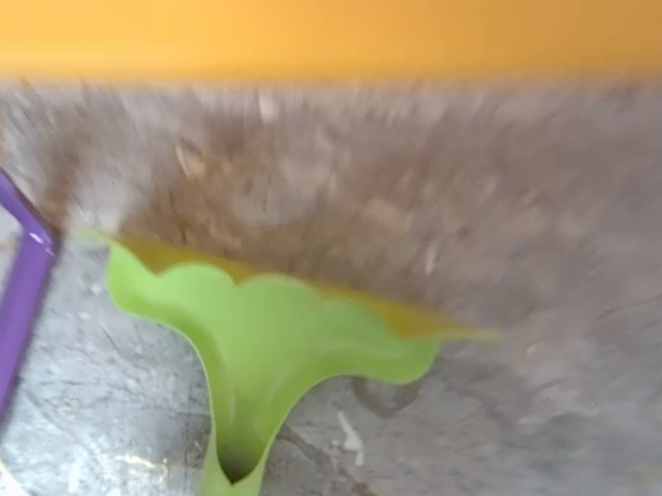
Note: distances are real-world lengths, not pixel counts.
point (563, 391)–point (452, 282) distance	0.034 m
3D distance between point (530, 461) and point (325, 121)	0.086 m
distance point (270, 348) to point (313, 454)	0.033 m
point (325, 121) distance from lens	0.120 m
